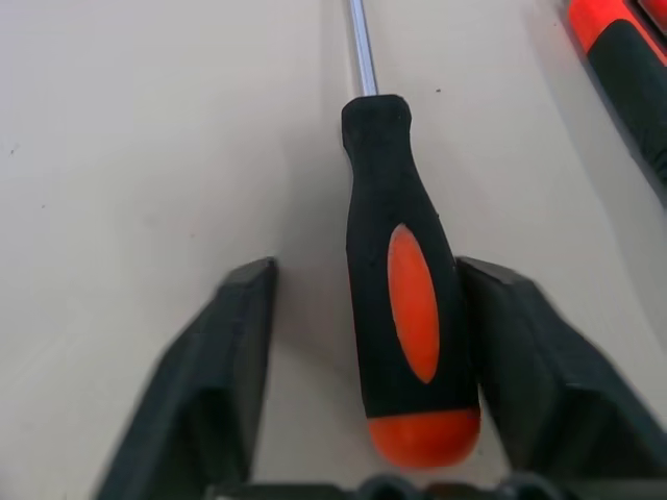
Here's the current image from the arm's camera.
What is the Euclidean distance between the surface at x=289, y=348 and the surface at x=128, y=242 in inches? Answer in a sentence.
A string stretched from the surface at x=289, y=348 to the surface at x=128, y=242 would measure 2.0 in.
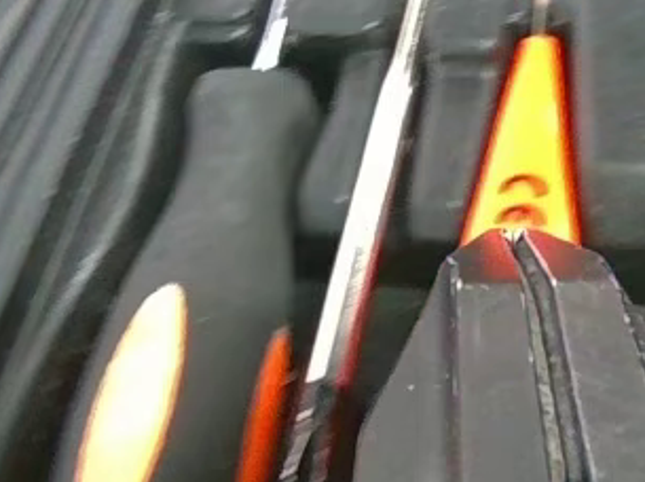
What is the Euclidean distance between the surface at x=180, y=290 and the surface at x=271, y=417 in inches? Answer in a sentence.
A string stretched from the surface at x=180, y=290 to the surface at x=271, y=417 would measure 0.7 in.
